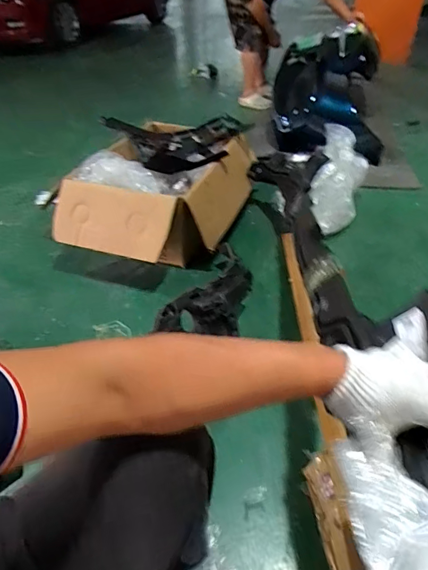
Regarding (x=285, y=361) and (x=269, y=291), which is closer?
(x=285, y=361)

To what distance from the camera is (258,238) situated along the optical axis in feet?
5.226

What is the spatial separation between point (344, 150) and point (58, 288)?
1.319 metres

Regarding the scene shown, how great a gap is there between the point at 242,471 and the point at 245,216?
1.051 m

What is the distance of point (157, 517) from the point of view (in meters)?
0.398

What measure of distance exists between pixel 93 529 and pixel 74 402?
14.3cm

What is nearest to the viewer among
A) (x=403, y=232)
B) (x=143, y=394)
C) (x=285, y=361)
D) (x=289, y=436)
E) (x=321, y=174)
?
(x=143, y=394)

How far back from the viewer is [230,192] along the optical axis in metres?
1.518

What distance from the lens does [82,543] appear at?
38.1 centimetres

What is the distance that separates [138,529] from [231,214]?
1.259 meters

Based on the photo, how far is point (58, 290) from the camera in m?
1.451

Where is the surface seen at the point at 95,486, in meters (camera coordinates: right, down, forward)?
(-0.117, 0.200, 0.393)

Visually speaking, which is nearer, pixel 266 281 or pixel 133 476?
pixel 133 476

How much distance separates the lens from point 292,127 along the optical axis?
86.55 inches

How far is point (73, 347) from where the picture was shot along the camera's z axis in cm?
36.8

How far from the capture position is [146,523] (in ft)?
1.298

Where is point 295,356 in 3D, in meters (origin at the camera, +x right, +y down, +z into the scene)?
(0.087, 0.077, 0.424)

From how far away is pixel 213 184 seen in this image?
1490 millimetres

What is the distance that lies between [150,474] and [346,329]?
0.391 meters

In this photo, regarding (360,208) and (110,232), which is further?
(360,208)

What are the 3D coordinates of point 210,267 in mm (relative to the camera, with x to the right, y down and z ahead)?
(-13, -64, 1468)

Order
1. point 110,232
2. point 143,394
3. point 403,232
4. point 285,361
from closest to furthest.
1. point 143,394
2. point 285,361
3. point 110,232
4. point 403,232

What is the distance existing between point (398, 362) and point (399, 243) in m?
1.538
